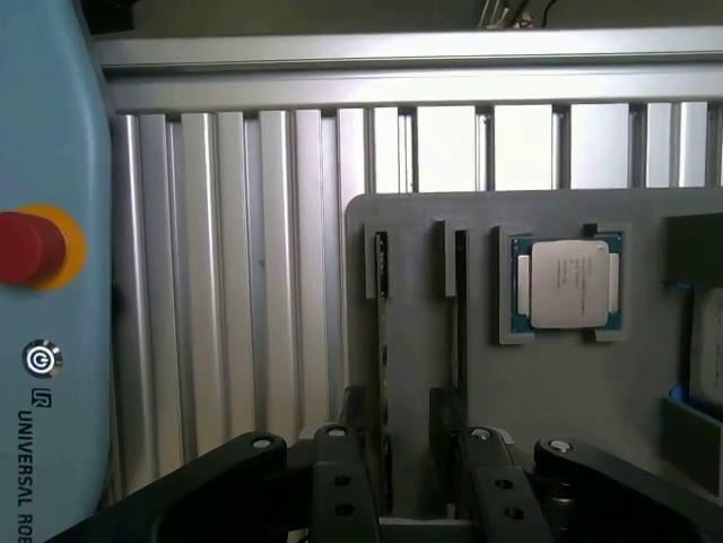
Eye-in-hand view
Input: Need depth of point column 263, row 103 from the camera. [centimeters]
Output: 22.9 cm
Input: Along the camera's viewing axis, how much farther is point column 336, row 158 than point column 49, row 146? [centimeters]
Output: 4.4 cm
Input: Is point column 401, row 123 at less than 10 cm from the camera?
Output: nope
